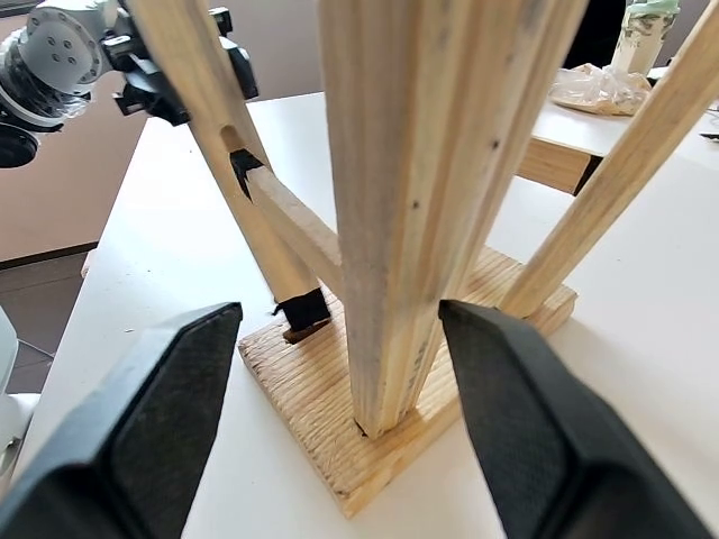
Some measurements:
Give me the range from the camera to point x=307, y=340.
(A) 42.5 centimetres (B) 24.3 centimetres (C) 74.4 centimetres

(B)

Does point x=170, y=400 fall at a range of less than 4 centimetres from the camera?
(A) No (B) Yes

(A)

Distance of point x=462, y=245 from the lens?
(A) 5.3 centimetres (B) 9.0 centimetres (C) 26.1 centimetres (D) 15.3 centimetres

(B)

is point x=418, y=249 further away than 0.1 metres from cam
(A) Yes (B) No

(B)

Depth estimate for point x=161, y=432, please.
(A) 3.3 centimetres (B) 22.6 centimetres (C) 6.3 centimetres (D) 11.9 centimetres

(C)

